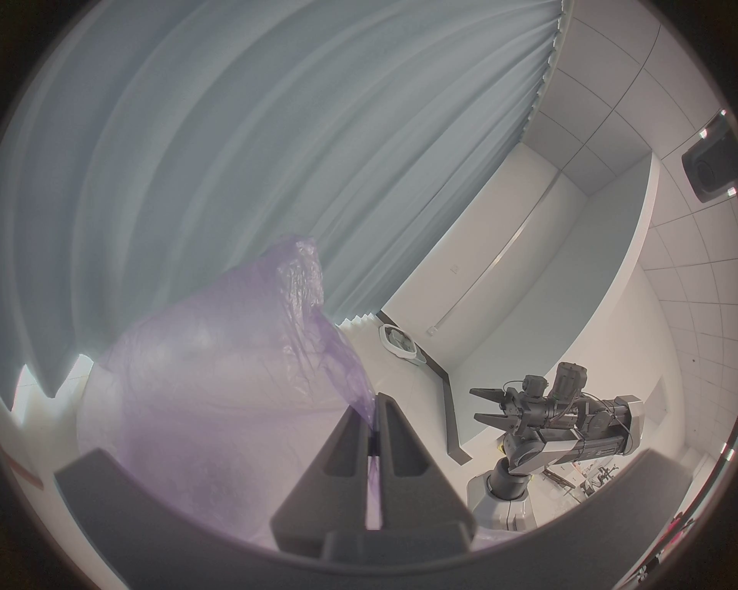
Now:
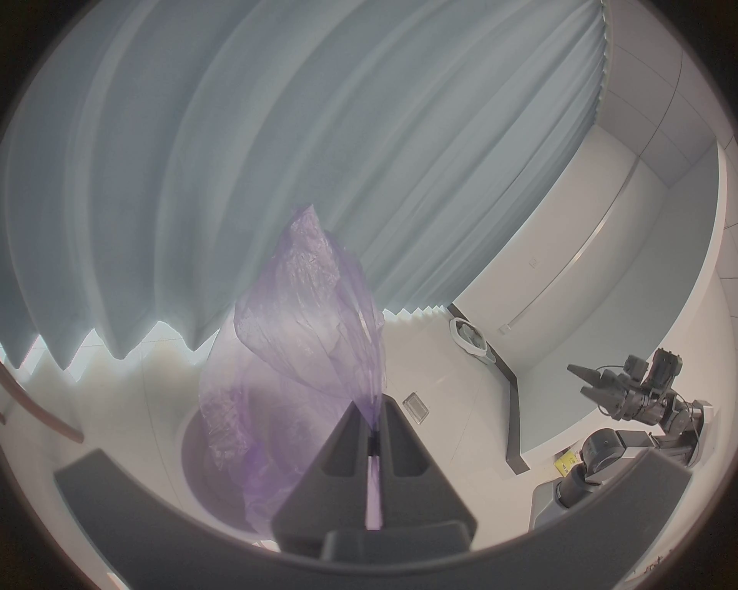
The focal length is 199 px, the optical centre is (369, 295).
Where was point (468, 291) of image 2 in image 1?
[394, 299]
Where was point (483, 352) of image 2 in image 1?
[413, 354]
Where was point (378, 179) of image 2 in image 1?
[292, 199]
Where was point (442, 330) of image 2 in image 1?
[372, 337]
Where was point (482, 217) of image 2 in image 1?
[402, 231]
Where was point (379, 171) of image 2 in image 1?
[293, 191]
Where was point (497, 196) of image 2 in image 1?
[417, 210]
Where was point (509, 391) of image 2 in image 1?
[443, 388]
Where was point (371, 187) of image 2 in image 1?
[285, 207]
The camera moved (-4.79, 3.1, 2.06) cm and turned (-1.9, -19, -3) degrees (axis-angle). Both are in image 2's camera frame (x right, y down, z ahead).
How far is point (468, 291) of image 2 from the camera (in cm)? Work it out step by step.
In image 1: (394, 299)
Lens distortion: small
Without the rotation = (394, 299) rotated by (1.9, 19, 3) degrees = (467, 296)
Disparity in y = 296 − 291 = 5 px, too small to triangulate
Depth ≈ 187.7 cm
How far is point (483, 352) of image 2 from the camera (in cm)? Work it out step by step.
In image 1: (413, 354)
Lens distortion: too large to triangulate
Depth ≈ 147.1 cm
